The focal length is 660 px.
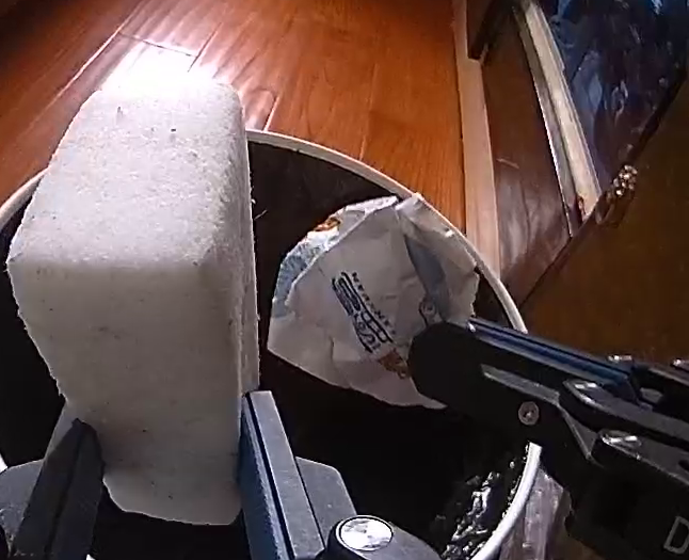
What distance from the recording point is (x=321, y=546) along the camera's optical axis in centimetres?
8.2

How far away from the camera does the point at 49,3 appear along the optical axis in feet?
3.704

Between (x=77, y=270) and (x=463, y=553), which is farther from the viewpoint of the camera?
(x=463, y=553)

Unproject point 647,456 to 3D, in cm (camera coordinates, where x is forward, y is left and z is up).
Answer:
(9.9, -5.2, -2.8)

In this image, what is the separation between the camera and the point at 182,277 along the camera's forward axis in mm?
80

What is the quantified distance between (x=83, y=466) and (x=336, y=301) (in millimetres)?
84

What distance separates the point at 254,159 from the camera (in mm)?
278

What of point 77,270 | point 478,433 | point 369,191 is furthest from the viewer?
point 369,191

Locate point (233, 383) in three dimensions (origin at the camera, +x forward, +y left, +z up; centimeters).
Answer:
(9.7, 1.6, -1.5)

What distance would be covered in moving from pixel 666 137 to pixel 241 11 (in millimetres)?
1081

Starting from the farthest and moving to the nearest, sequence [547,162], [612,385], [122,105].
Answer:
[547,162] → [612,385] → [122,105]

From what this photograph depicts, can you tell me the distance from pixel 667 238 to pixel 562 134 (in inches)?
13.35

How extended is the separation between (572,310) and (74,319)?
53.8cm

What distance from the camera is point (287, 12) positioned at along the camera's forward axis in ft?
4.558

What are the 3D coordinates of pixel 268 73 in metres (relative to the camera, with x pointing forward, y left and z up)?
(1.186, 0.132, 0.385)

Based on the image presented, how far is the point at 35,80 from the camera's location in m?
0.962

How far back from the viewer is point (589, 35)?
769mm

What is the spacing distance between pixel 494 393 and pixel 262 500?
0.229ft

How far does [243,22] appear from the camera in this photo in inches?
51.11

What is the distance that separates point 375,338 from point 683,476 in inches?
3.57

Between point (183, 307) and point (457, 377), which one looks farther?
point (457, 377)

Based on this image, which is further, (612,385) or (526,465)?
(526,465)

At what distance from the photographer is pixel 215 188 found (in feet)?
0.296
